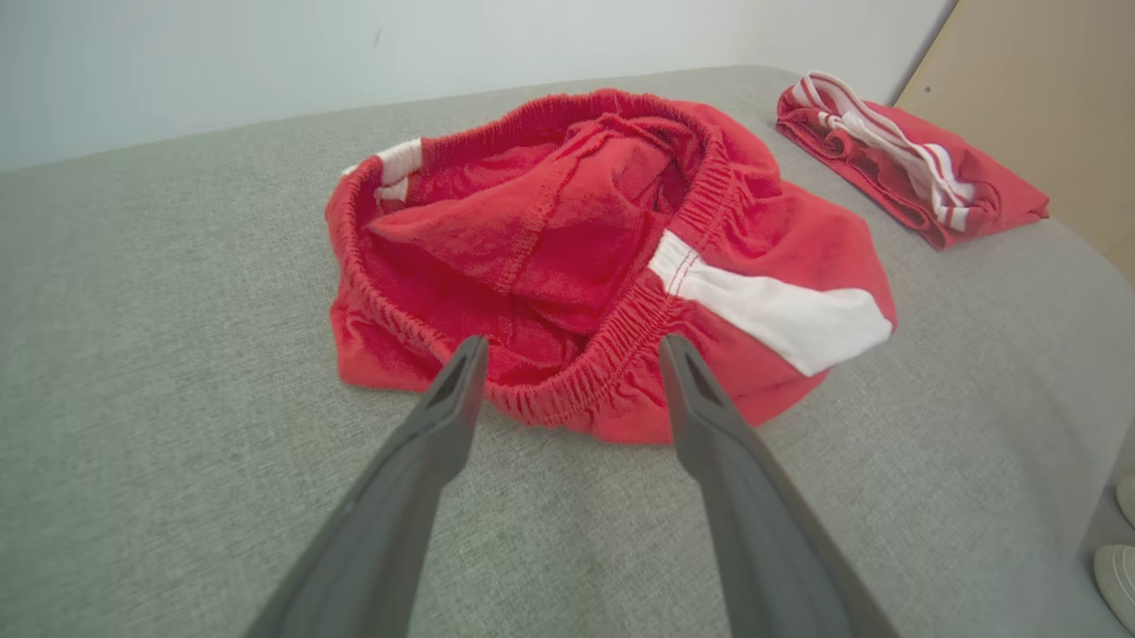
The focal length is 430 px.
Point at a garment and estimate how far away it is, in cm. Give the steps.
Pixel: (589, 227)
Edges: (341, 279), (876, 255)
Size in pixels = √((876 − 341)² + (279 − 255)²) = 536 px
Real size ≈ 19.2 cm
Distance from the camera = focal length × real size / size in pixels = 430 × 19.2 / 536 = 15.4 cm
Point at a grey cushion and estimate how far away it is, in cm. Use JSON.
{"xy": [191, 437], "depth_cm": 13.5}
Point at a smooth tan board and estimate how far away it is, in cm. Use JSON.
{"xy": [1022, 81], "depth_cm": 81.9}
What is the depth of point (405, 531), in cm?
6.7
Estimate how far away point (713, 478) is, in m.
0.075
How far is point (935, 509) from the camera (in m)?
0.176
